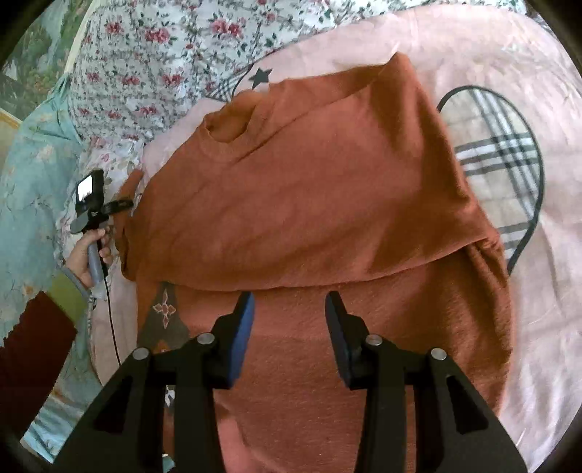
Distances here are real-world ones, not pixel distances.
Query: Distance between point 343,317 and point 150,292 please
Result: Around 33.8 cm, point to point.
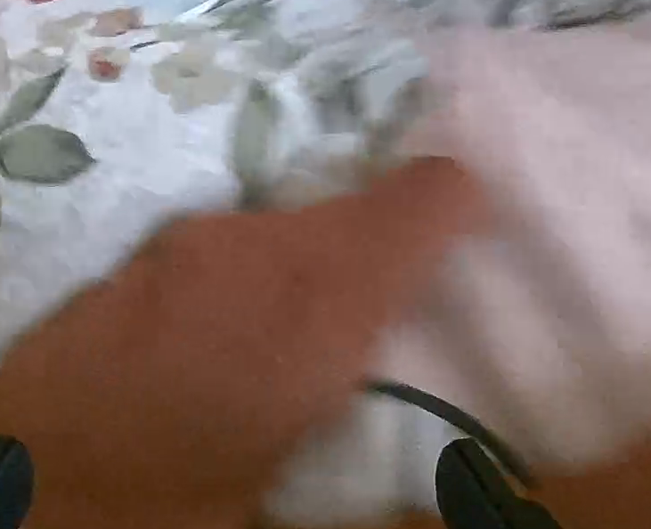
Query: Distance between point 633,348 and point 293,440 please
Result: Around 9.9 cm, point to point.
